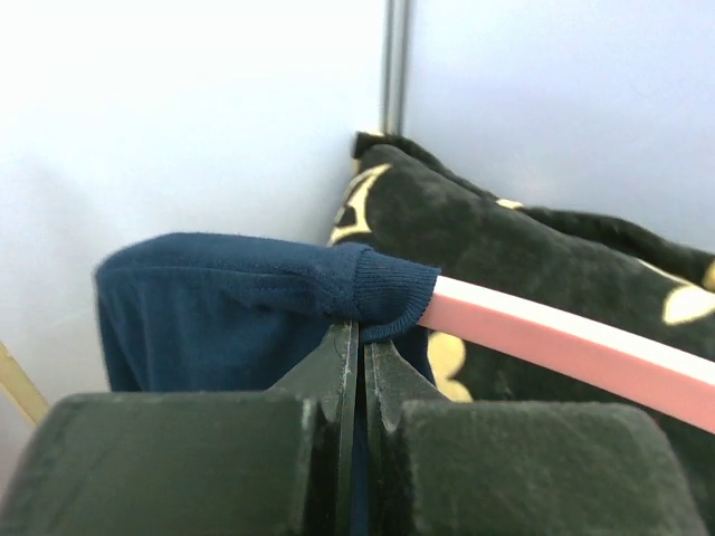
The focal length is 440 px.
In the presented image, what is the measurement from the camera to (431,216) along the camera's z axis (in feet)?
1.618

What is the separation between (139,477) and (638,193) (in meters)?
0.560

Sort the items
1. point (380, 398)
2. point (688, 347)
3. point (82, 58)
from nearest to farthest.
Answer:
point (380, 398) → point (688, 347) → point (82, 58)

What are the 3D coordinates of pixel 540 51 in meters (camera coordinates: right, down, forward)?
(0.199, -0.249, 0.488)

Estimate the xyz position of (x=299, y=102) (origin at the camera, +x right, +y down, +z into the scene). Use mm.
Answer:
(-81, -214, 547)

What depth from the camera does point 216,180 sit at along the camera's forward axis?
0.514 metres

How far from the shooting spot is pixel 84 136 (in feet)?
1.298

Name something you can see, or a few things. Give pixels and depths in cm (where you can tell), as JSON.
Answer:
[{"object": "pink hanger", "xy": [559, 341]}, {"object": "navy t-shirt", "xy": [223, 293], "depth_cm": 14.7}]

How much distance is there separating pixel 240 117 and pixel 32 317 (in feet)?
0.989

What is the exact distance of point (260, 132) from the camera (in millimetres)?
527

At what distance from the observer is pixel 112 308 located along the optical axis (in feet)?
0.552

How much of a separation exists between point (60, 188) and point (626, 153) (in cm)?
57.5

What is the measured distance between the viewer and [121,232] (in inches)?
18.09

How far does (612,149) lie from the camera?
1.574 ft

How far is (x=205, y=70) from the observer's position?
1.466ft

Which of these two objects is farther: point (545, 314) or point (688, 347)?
point (688, 347)

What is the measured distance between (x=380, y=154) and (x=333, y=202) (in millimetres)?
113

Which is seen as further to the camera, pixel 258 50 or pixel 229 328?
pixel 258 50
